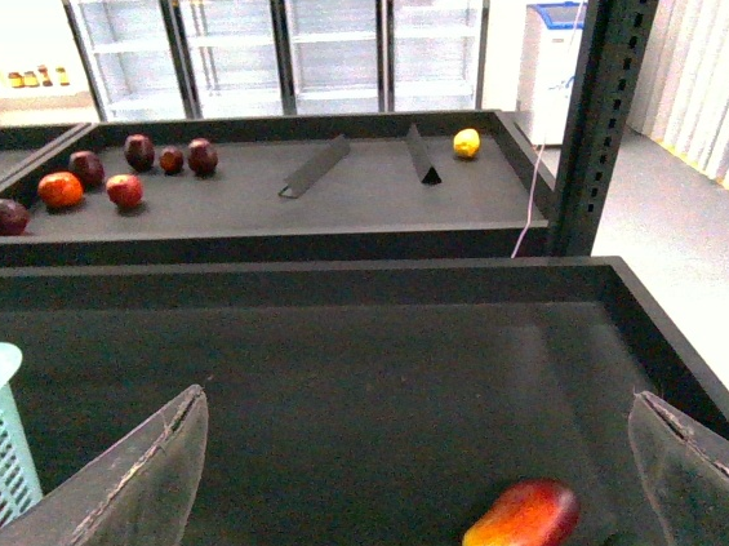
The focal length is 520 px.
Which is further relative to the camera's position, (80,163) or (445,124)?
(445,124)

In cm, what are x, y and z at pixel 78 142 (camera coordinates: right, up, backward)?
(-78.1, 35.5, -142.2)

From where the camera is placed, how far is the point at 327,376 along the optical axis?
686mm

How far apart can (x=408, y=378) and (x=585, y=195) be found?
389mm

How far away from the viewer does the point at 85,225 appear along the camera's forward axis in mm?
1094

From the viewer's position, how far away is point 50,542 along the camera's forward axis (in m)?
0.061

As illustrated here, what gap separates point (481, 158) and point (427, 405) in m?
0.913

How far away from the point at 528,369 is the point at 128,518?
2.197 ft

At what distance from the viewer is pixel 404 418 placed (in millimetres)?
616

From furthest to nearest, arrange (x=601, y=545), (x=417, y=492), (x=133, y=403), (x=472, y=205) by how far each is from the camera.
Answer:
(x=472, y=205), (x=133, y=403), (x=417, y=492), (x=601, y=545)

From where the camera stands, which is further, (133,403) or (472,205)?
(472,205)

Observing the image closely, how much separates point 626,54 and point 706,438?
28.04 inches

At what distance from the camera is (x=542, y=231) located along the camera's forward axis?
0.879 meters

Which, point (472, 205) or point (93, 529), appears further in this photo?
point (472, 205)

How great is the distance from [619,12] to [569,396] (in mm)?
484

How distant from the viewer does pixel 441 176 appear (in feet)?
4.186

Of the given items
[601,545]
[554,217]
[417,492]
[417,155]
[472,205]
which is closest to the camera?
[601,545]

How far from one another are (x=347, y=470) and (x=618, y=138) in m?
0.580

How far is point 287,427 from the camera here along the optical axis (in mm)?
610

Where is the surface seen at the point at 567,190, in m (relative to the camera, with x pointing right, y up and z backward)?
(0.316, 0.129, -0.798)

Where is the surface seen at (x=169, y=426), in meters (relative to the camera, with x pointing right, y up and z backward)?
(-0.032, -0.025, -0.083)

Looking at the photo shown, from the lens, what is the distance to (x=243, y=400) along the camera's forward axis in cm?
65.1

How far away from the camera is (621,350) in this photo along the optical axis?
0.709 m
